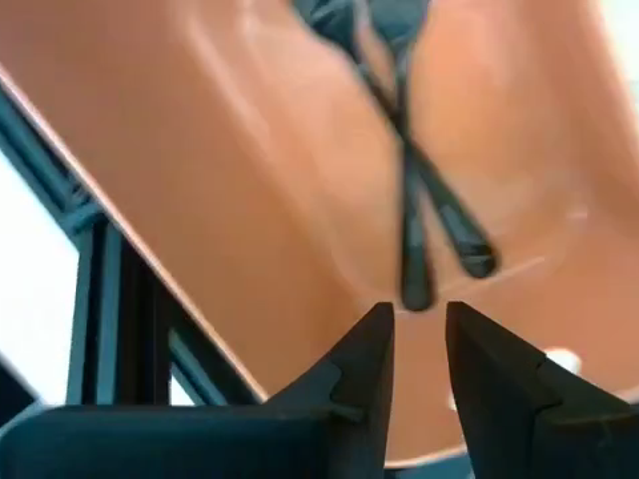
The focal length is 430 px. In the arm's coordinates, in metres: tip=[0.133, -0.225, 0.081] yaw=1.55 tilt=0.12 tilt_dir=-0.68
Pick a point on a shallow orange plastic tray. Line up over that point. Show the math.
Shallow orange plastic tray: pixel (204, 111)
Spot straight below the gripper: (416, 197)
Error right in the picture ~ -0.087 m
Error up in the picture ~ 0.039 m
Picture right, in the arm's axes = (cos(yaw), sin(yaw)) = (cos(1.55), sin(1.55)) = (0.021, 1.000)
Picture up, in the arm's axes = (-sin(yaw), cos(yaw)) = (-1.000, 0.021)
Move = error right * picture right + error up * picture up = -0.087 * (0.021, 1.000) + 0.039 * (-1.000, 0.021) = (-0.041, -0.086) m
Target = tip + move = (0.133, -0.225) + (-0.041, -0.086) = (0.092, -0.311) m
Length of the move = sqrt((-0.041)**2 + (-0.086)**2) = 0.095 m
Lined up to begin with (within 0.02 m)? 0.095 >= 0.02, so no
